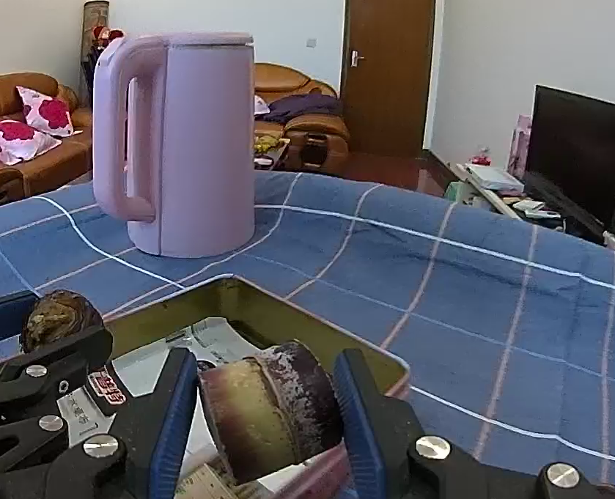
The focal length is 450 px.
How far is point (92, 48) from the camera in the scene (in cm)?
353.0

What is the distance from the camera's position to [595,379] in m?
0.288

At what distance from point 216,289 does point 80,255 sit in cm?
18.9

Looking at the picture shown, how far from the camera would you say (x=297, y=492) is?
0.530 feet

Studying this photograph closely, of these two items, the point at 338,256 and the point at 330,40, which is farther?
the point at 330,40

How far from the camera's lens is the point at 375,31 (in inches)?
153.59

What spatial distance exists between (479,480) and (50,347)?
0.139 metres

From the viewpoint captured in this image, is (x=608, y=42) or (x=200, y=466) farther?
(x=608, y=42)

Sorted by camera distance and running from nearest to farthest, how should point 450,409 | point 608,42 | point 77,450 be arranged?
point 77,450, point 450,409, point 608,42

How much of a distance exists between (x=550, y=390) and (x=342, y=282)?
203 mm

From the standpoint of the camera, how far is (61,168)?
2.194m

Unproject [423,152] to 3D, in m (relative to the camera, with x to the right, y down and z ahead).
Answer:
(1.177, -0.963, 4.371)

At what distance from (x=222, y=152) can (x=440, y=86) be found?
13.523 feet

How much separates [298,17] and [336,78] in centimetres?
68.0

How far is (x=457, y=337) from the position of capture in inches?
13.24

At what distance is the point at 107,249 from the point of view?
16.62 inches

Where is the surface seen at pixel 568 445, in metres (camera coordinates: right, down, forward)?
(0.168, 0.122, 0.230)

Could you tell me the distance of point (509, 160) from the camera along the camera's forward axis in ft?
8.330

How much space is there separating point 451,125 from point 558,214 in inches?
88.03

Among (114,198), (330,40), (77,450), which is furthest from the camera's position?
(330,40)

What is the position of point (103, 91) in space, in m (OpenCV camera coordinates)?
(-0.161, -0.127, 0.318)

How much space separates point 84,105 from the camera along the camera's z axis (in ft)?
11.878
